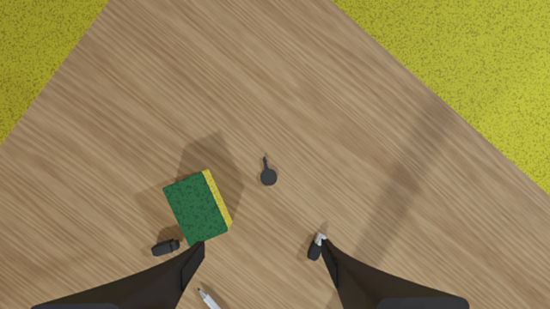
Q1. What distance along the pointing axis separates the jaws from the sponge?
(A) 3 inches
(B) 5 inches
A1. (B)

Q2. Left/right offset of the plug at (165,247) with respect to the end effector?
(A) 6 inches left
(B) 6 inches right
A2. (A)

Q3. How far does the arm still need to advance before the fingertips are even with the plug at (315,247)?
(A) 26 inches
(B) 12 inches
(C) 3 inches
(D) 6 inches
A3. (D)

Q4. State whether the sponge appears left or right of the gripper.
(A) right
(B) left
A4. (B)

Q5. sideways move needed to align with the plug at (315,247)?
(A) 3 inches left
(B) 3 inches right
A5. (B)

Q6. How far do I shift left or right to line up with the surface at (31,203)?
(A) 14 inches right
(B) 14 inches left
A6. (B)

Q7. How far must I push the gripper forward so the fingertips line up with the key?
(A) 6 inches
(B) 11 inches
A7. (A)

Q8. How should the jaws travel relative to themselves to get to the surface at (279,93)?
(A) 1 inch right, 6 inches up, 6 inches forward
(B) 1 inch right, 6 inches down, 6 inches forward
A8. (A)

